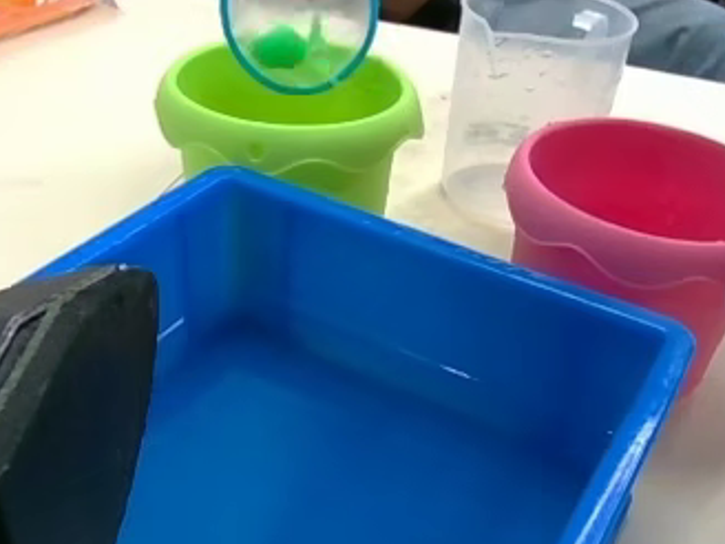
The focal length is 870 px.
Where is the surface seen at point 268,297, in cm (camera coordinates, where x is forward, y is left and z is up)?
(35.1, 3.7, -1.1)

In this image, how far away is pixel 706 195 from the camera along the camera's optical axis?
1.182 feet

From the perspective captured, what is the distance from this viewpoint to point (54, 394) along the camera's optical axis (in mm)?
67

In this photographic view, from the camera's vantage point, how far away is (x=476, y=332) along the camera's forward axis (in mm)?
304

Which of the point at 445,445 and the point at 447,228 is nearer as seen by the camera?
the point at 445,445

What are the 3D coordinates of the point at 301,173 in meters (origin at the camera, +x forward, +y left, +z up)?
(0.366, 0.025, 0.040)

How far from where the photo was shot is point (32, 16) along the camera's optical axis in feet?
2.207

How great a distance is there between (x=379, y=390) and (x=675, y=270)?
0.118 m

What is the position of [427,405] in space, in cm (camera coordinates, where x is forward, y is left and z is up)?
(32.7, -2.5, -5.1)

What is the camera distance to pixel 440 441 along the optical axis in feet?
1.021

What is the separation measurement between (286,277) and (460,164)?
17.1 centimetres

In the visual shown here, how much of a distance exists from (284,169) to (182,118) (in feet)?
0.166

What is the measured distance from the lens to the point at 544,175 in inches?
14.00

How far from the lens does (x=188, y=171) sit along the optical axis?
39.0 cm

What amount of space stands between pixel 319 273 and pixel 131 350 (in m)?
0.242

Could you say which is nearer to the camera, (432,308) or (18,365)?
(18,365)

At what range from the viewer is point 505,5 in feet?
1.548

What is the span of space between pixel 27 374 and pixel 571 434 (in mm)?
259

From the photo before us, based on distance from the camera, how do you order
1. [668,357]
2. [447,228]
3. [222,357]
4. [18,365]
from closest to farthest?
[18,365] → [668,357] → [222,357] → [447,228]

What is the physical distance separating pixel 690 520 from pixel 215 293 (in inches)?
7.70

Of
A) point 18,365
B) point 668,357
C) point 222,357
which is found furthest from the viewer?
point 222,357

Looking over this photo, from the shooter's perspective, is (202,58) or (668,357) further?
(202,58)

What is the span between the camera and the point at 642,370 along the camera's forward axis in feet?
0.901
